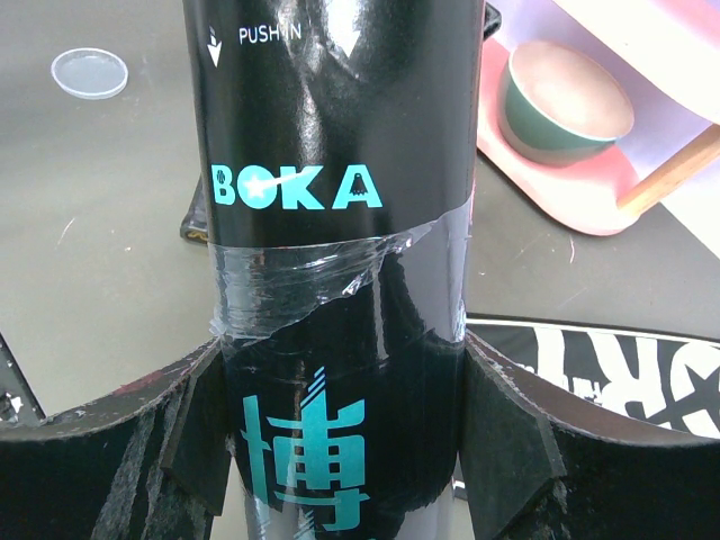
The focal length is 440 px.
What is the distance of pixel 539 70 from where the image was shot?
1.567 ft

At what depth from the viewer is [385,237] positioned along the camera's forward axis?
0.084m

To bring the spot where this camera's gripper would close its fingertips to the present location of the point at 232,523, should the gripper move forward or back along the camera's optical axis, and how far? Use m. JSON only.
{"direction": "forward", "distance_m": 0.145}

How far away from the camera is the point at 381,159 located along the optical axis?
0.080 m

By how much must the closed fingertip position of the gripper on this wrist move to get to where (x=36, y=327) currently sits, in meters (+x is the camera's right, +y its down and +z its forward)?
(-0.231, 0.019, 0.168)

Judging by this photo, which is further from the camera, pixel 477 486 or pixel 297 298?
pixel 477 486

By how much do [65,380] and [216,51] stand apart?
31.4 centimetres

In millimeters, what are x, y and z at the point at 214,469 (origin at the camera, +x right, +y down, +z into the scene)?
(-35, 47, 106)

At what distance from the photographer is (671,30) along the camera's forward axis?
1.259 ft

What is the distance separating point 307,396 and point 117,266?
322 millimetres

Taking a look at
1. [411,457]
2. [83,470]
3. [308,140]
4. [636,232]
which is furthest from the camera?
[636,232]

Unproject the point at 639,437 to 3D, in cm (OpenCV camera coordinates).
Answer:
(4.0, 2.3, 6.3)

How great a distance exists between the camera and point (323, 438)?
96mm

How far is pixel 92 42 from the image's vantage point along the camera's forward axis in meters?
0.456

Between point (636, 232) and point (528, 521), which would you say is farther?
point (636, 232)

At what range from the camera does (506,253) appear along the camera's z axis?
18.68 inches

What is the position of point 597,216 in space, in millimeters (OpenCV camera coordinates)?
(277, -67, 510)

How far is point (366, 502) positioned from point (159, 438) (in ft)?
0.167

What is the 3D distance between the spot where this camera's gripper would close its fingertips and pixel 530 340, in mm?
289

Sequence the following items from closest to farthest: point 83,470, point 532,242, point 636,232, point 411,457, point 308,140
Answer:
1. point 83,470
2. point 308,140
3. point 411,457
4. point 532,242
5. point 636,232

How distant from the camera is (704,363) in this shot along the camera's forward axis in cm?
44.6

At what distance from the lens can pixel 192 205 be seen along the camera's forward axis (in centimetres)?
37.7

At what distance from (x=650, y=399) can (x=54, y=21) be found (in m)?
0.707

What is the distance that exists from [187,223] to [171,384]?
11.76 inches

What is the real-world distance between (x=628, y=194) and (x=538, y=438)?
53.5 centimetres

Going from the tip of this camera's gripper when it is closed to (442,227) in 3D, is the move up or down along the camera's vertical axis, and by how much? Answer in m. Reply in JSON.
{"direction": "up", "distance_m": 0.030}

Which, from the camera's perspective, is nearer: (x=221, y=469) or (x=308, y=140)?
(x=308, y=140)
